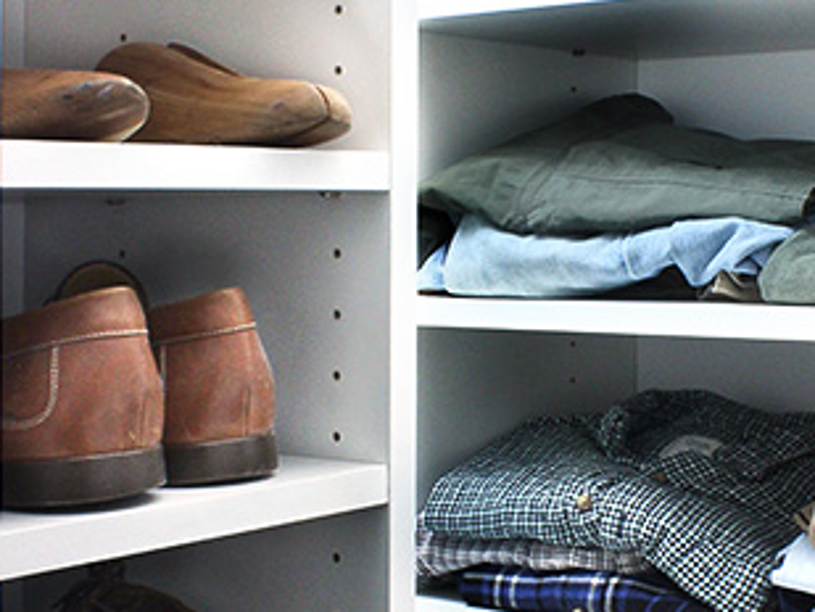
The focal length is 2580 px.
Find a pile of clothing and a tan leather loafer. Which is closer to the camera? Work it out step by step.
Pile of clothing: pixel (629, 515), depth ≈ 207.2 cm
Tan leather loafer: pixel (225, 101), depth ≈ 158.1 cm
Compare the depths: 158.1 < 207.2
Closer: tan leather loafer
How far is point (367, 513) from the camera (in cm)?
168.8
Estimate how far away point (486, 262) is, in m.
2.130
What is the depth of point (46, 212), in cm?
181.4
